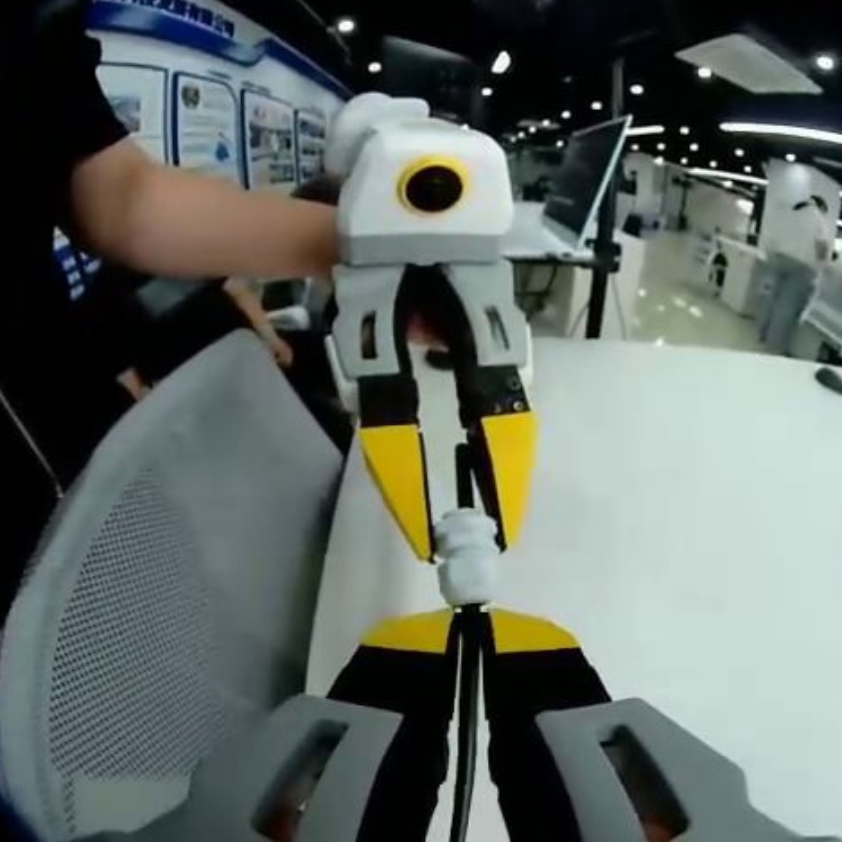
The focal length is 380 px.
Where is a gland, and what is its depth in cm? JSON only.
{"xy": [467, 546], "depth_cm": 11.9}
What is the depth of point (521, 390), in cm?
14.9
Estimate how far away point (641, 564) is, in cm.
27.2
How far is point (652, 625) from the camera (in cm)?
22.7
